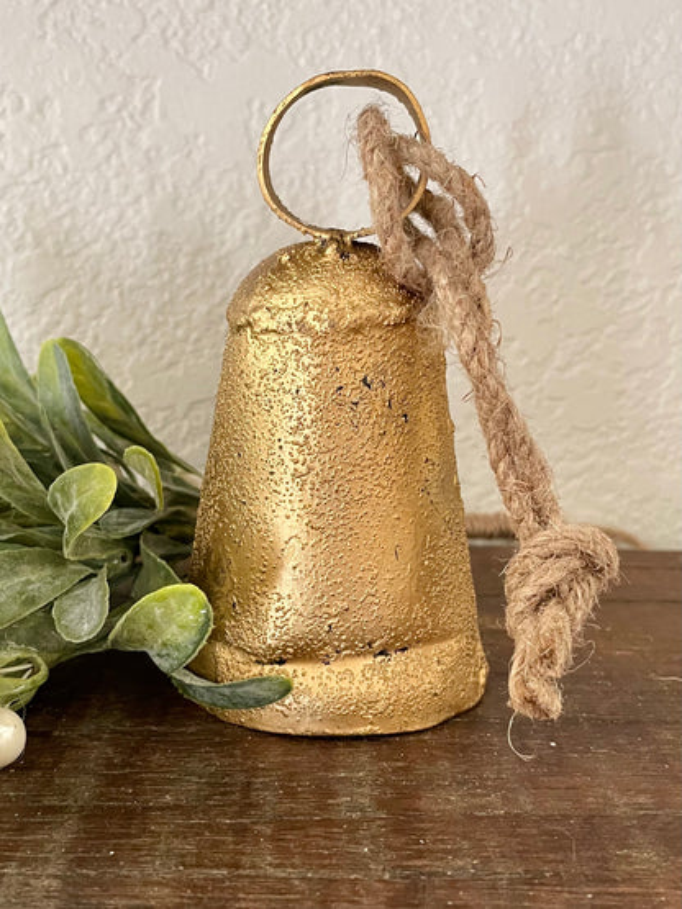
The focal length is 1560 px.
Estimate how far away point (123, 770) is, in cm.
33.7
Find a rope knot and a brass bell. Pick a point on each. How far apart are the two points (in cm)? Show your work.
Rope knot: at (510, 446), depth ≈ 34.2 cm
Brass bell: at (335, 493), depth ≈ 35.2 cm
Offset across the image ≈ 4.0 cm
Depth offset = 35.2 - 34.2 = 1.0 cm
Total distance = sqrt(offset across the image^2 + depth offset^2) = sqrt(4.0^2 + 1.0^2) = 4.1 cm
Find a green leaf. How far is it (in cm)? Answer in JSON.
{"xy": [110, 402], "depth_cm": 40.8}
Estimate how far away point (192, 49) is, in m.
0.456
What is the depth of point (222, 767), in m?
0.340
